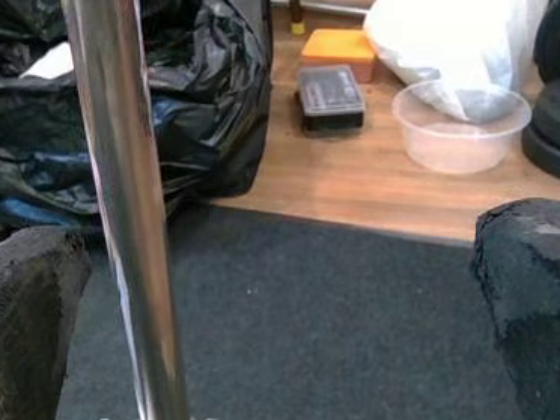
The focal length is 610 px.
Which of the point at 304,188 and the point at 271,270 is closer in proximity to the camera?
the point at 271,270

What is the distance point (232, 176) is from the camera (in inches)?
28.84

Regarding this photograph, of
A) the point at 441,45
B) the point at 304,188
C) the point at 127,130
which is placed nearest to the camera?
the point at 127,130

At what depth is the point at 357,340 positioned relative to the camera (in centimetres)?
56.6

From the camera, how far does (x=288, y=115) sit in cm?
94.5

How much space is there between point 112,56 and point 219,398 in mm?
455

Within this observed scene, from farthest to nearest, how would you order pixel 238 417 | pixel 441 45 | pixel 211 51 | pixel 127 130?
pixel 441 45
pixel 211 51
pixel 238 417
pixel 127 130

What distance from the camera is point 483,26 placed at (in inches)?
34.58

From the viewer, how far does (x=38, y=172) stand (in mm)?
645

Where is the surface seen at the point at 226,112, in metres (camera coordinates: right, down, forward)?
(-0.053, -0.096, 0.603)

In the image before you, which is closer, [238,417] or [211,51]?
[238,417]

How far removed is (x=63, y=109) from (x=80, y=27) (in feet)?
1.83

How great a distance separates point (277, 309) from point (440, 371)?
0.15 meters

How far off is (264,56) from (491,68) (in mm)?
394

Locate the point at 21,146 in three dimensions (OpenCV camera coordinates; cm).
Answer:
(-28.2, -6.9, 64.5)

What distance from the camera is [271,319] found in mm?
585

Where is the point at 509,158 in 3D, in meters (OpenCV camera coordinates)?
(0.296, -0.067, 0.835)

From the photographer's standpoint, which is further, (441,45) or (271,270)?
(441,45)

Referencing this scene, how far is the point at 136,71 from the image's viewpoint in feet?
0.33

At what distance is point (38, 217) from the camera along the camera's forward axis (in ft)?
2.11

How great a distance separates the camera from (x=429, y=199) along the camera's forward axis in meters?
0.77

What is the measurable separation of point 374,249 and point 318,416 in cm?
22.4

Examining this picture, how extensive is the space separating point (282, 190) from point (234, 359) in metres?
0.29
